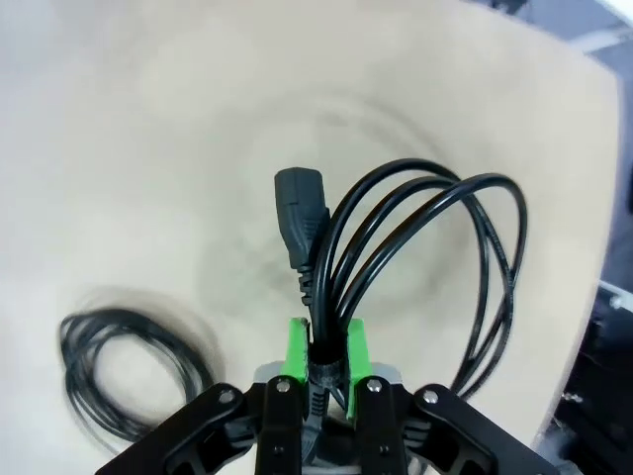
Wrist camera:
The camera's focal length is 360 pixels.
<question>Is pixel (x=65, y=133) at a shallower depth than pixel (x=572, y=259)?
a) Yes b) No</question>
<answer>a</answer>
<question>Distance from camera to pixel (x=333, y=229): does it exceed 62 mm?
a) Yes b) No</question>
<answer>a</answer>
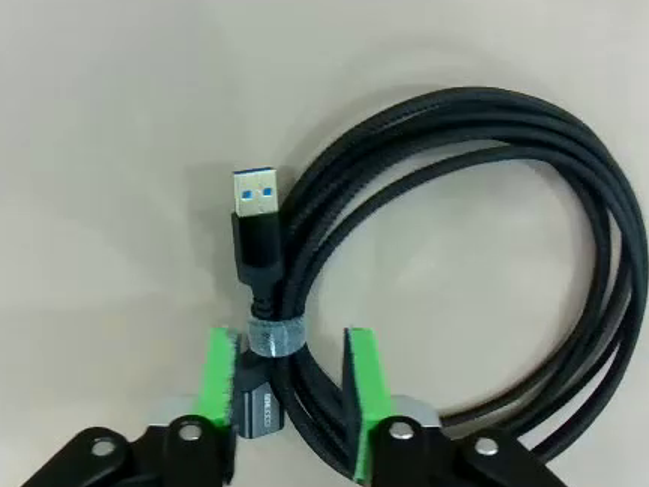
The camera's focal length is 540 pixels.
<question>Distance from camera to pixel (x=41, y=209): does it exceed 100 mm?
a) Yes b) No</question>
<answer>a</answer>
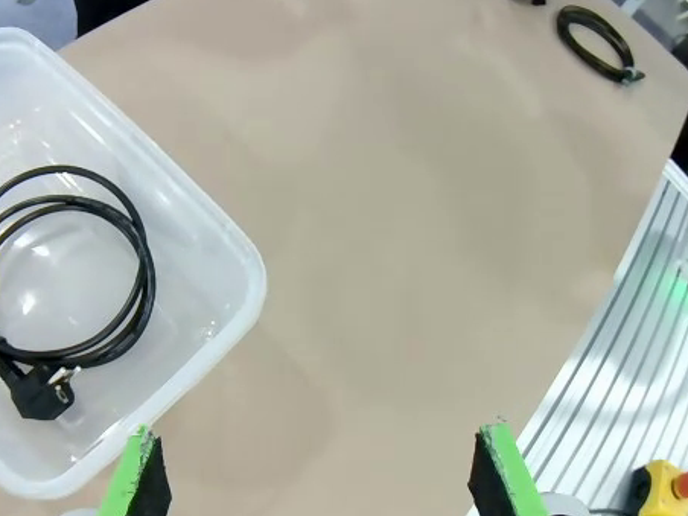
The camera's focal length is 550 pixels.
<question>Distance from camera to pixel (x=140, y=241): does it exceed 900 mm?
a) Yes b) No</question>
<answer>b</answer>
